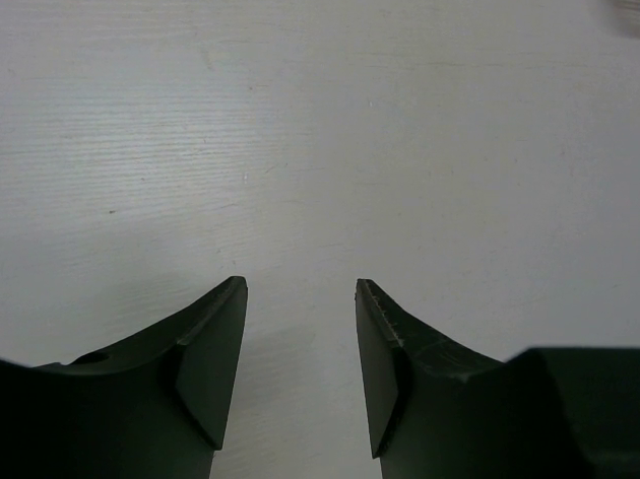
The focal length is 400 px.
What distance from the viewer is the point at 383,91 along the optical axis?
30.1cm

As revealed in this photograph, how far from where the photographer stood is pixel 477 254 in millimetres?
331

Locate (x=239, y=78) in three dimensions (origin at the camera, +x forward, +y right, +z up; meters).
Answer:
(0.255, -0.052, 0.103)

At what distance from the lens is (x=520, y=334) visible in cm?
34.7

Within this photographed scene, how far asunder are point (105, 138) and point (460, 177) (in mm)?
259

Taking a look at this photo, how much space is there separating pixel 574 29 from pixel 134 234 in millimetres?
452

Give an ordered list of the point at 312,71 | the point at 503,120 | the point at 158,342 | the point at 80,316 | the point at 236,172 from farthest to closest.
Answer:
the point at 503,120 > the point at 312,71 > the point at 236,172 > the point at 80,316 > the point at 158,342

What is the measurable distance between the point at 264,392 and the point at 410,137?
0.698 ft

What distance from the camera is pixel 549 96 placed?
0.38 metres

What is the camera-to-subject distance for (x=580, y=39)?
0.40m

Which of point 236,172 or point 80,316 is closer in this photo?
point 80,316

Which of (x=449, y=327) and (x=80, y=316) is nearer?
(x=80, y=316)

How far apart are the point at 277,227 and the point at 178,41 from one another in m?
0.13

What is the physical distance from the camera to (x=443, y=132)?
323 mm

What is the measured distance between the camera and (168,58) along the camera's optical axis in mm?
237

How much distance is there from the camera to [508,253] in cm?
34.6

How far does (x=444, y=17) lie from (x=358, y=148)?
0.480 ft

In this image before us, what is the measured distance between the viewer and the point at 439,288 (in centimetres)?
31.3

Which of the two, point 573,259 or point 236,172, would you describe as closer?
point 236,172

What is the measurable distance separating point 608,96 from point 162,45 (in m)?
0.44

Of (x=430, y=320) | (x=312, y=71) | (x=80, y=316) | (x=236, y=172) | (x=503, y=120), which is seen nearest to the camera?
(x=80, y=316)

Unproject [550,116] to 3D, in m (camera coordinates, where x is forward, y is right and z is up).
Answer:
(0.379, 0.218, 0.117)

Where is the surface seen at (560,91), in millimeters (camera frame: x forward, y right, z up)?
(387, 233, 143)
